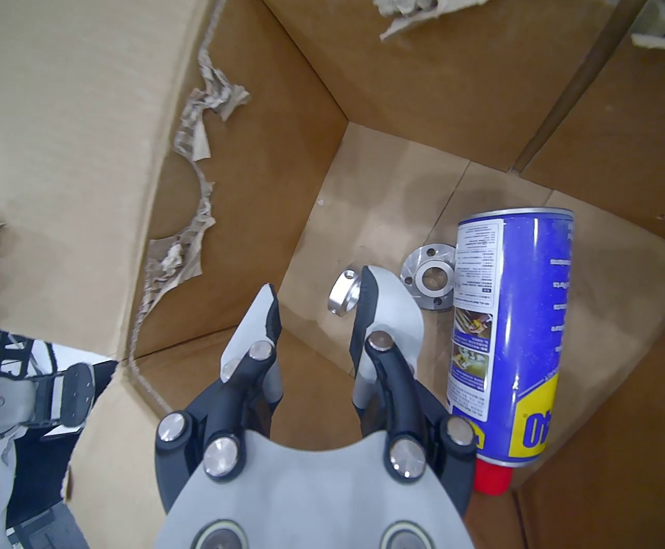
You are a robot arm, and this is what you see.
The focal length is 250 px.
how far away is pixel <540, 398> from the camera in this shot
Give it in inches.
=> 5.6
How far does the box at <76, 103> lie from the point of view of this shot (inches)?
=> 4.0
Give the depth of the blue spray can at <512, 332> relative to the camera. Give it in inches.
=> 5.6
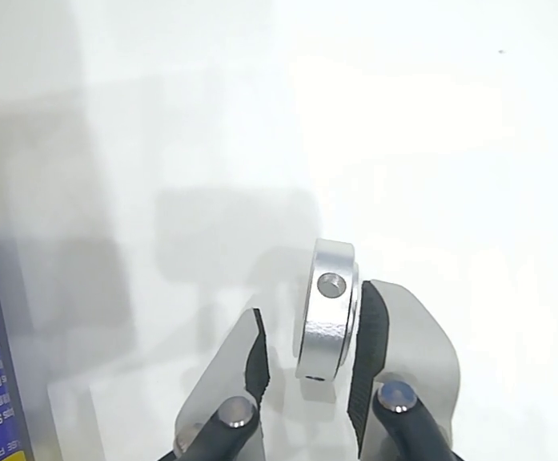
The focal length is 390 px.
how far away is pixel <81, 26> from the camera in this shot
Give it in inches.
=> 7.4
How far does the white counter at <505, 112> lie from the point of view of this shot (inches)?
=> 6.6
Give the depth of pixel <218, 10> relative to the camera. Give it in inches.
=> 7.3
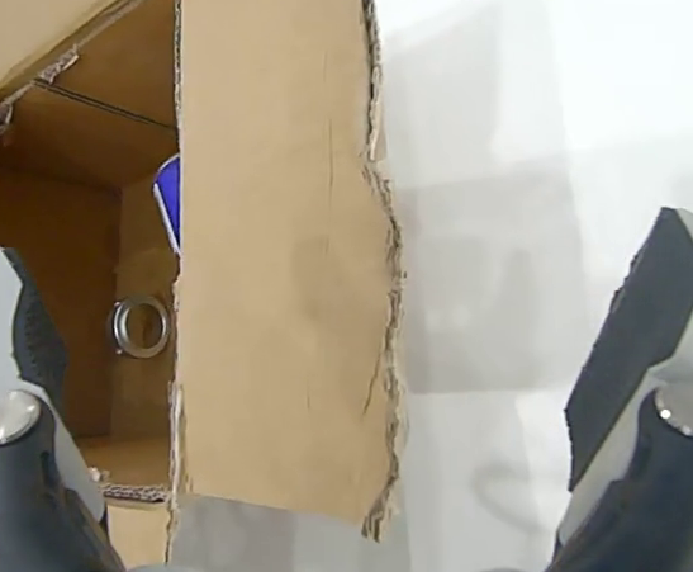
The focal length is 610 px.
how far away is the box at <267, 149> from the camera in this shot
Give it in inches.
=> 8.6
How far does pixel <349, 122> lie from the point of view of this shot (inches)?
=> 7.3
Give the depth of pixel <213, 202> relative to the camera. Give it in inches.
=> 9.7
